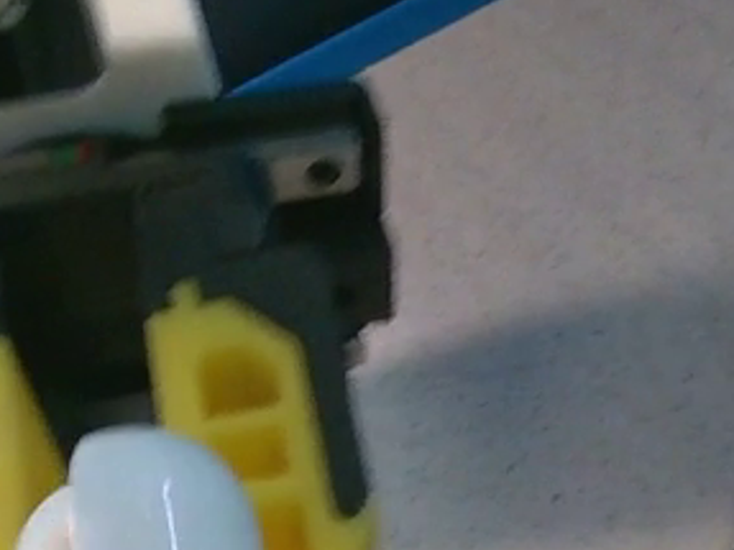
### camera to pixel (310, 208) distance pls
Use m.
0.170 m

### How big is the depth gap between pixel (249, 170) and pixel (98, 482) in m?
0.048 m

### Of pixel (98, 385) and pixel (213, 385), which one is farther from the camera?
pixel (98, 385)

### Camera-to-pixel (433, 321) range in m?
0.546 m

### what is distance between pixel (433, 321) and pixel (249, 170)
Use m.
0.397 m

